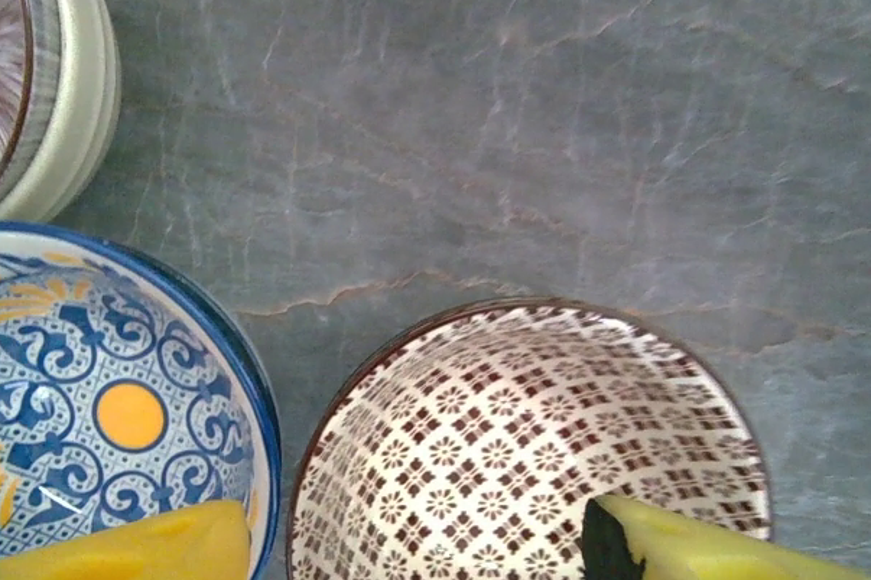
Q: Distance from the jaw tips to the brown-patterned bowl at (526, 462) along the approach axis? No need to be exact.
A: 8 centimeters.
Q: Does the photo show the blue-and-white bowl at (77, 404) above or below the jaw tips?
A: Above.
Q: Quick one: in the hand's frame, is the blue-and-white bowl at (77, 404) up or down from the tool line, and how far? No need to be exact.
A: 3 centimeters down.
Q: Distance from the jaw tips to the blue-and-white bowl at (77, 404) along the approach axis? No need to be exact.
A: 8 centimeters.
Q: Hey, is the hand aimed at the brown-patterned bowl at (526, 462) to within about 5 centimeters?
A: No.
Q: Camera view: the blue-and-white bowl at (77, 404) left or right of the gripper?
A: Left.
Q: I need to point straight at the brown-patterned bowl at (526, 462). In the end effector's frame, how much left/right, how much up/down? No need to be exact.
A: 4 centimeters right, then 5 centimeters down.
